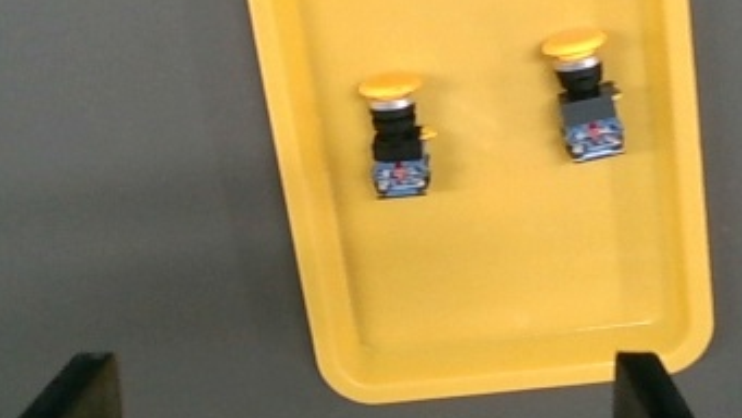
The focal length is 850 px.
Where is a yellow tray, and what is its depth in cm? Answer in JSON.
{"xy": [538, 262], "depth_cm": 58.0}
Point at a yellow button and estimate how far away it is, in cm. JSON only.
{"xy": [571, 44], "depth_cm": 51.6}
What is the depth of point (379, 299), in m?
0.594
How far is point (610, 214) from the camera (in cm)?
56.9
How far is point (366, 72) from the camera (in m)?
0.558
